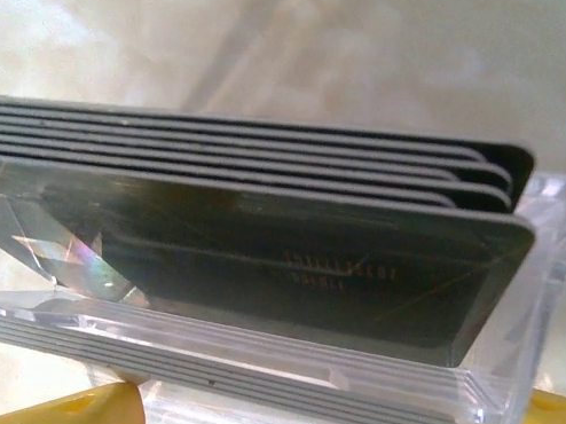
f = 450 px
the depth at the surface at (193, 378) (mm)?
84 mm
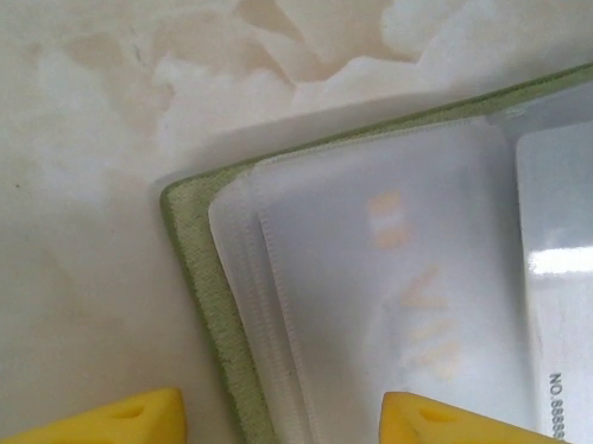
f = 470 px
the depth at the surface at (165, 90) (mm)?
95 mm
